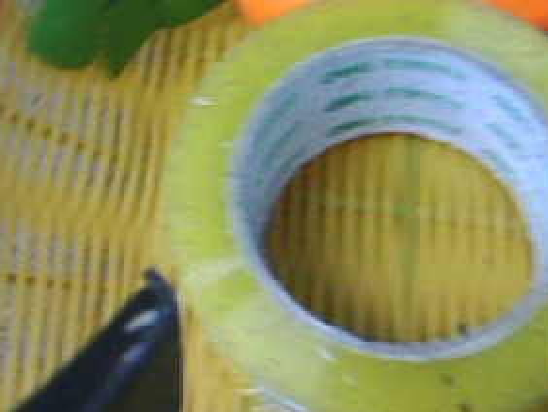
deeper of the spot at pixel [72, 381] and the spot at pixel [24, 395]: The spot at pixel [24, 395].
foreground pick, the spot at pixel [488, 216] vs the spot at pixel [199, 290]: The spot at pixel [199, 290].
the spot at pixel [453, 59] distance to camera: 240 millimetres.
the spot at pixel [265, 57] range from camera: 243 millimetres.
